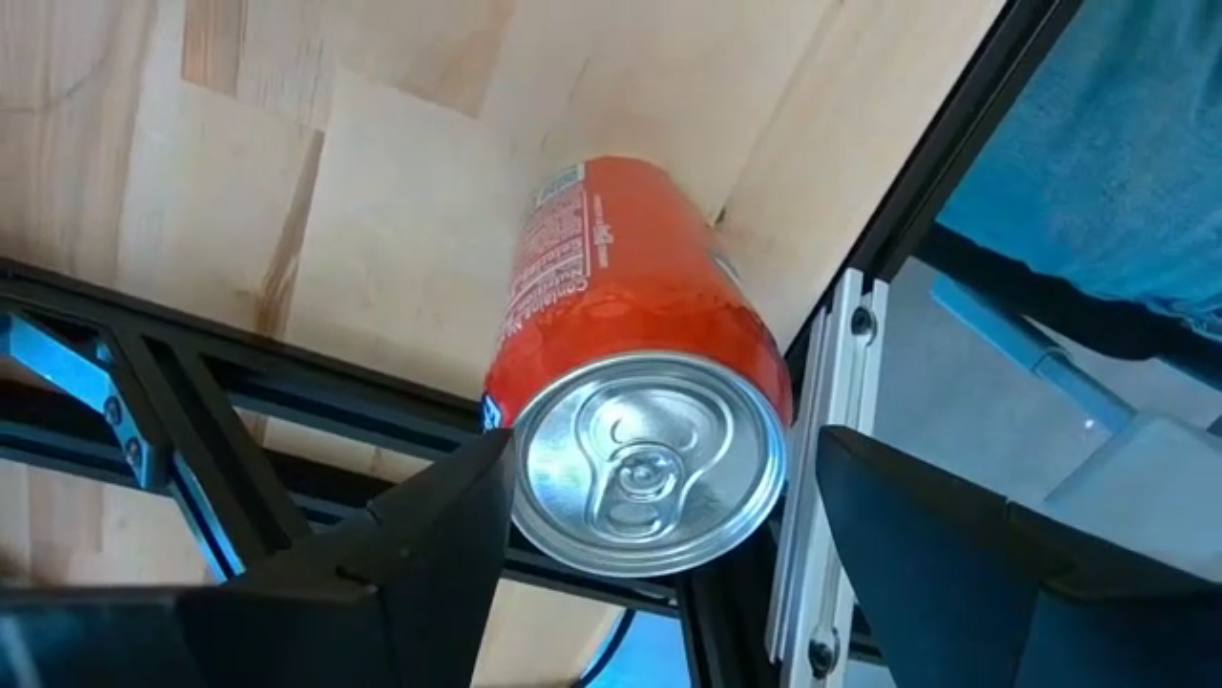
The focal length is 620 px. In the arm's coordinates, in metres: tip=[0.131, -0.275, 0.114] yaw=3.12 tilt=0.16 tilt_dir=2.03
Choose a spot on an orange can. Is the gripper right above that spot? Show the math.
Orange can: at (631, 287)
Going straight down, the gripper lands at: (669, 447)
Error right in the picture ≈ -0.006 m
Error up in the picture ≈ 0.025 m
Picture right, in the arm's axes = (cos(yaw), sin(yaw)) = (cos(3.12), sin(3.12)) = (-1.000, 0.022)
Picture up, in the arm's axes = (-sin(yaw), cos(yaw)) = (-0.022, -1.000)
Move = error right × picture right + error up × picture up = -0.006 × (-1.000, 0.022) + 0.025 × (-0.022, -1.000) = (0.005, -0.025) m
New position = tip + move = (0.131, -0.275) + (0.005, -0.025) = (0.136, -0.300) m
Length of the move = √(0.005² + (-0.025)²) = 0.025 m
Lined up (within 0.02 m)? 0.025 ≥ 0.02, so no
